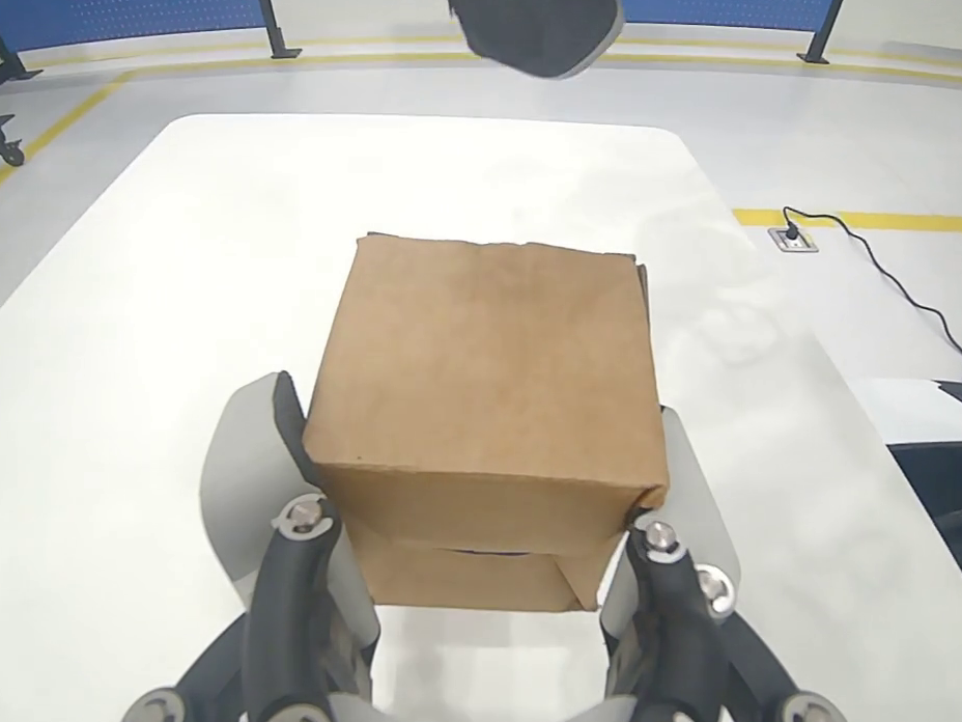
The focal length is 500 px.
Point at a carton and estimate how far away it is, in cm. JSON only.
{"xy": [490, 375], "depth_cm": 10.9}
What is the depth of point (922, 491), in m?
0.60
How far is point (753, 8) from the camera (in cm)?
250.9
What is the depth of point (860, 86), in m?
2.44
